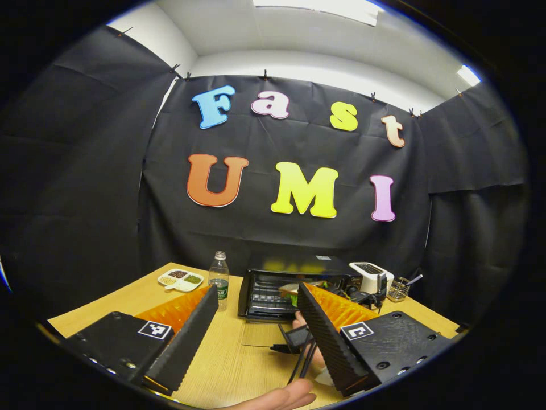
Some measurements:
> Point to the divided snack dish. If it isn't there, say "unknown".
(x=180, y=279)
